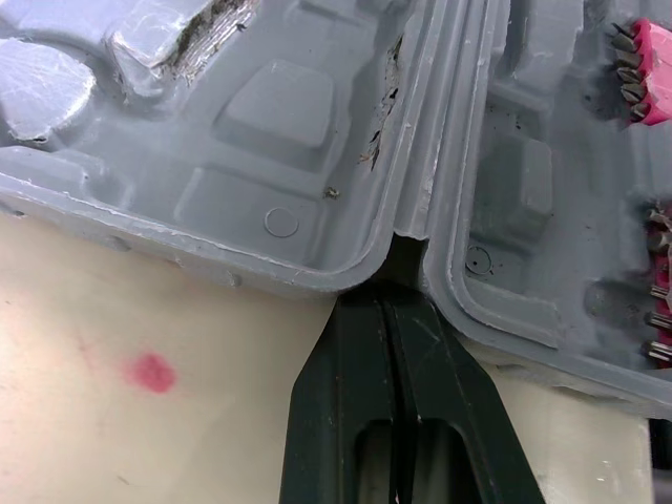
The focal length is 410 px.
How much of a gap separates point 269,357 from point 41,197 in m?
0.06

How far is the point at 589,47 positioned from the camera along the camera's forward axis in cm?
14.2

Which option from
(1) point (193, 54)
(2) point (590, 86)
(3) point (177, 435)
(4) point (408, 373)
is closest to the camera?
(4) point (408, 373)

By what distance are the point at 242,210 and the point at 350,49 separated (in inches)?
2.54

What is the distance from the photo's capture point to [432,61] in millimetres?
103

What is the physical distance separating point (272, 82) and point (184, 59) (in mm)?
24

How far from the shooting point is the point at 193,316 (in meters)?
0.09

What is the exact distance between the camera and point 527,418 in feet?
0.32

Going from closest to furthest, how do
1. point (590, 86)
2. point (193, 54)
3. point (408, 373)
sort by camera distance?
point (408, 373) < point (193, 54) < point (590, 86)

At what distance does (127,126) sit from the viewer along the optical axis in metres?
0.10

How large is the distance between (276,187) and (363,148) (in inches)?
0.99

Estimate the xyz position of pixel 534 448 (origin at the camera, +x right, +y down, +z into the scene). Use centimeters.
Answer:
(4.6, 4.6, 9.7)

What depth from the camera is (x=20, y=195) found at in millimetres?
79

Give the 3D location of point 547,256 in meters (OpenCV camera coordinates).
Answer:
(0.056, 0.001, 0.111)

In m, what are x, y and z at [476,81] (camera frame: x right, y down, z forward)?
(0.034, -0.043, 0.103)

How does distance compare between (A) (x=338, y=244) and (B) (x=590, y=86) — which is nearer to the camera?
(A) (x=338, y=244)

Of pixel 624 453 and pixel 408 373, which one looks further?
pixel 624 453

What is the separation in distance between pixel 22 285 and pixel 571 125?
0.523 feet

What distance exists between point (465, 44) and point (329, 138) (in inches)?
1.69

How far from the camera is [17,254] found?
91mm

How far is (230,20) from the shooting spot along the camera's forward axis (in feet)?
0.38

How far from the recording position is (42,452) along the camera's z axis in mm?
82

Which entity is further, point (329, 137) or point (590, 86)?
point (590, 86)
